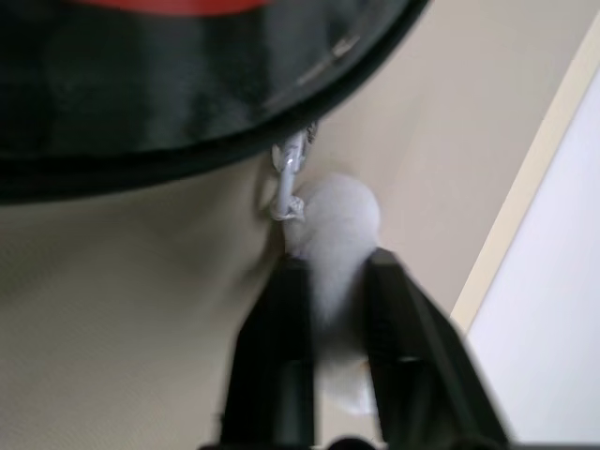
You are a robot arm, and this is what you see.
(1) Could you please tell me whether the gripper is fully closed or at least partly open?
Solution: At least partly open
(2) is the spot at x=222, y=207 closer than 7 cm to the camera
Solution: no
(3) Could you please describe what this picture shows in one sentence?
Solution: A dark gripper is positioned around a soft-looking white object attached to a small metal clasp, beside a glossy dark rounded object with a red patch, against a beige surface.
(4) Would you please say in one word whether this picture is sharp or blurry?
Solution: Blurry
